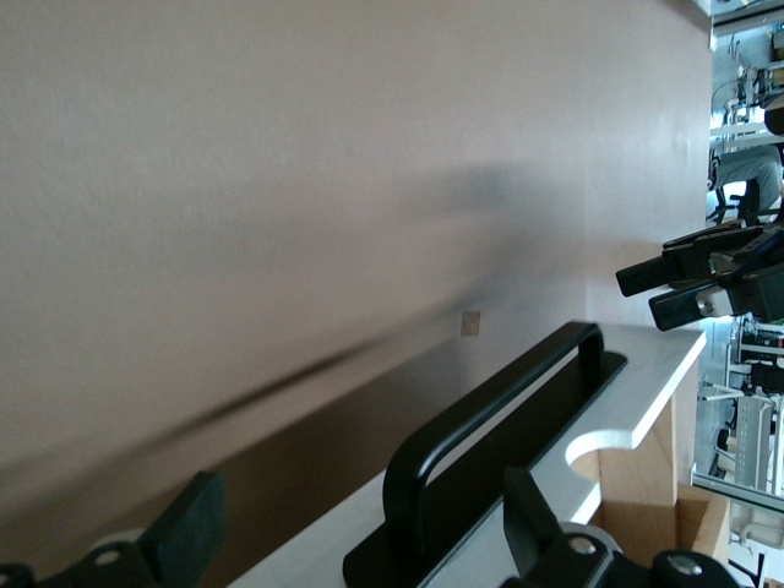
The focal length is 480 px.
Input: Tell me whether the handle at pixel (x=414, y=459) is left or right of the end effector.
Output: Right.
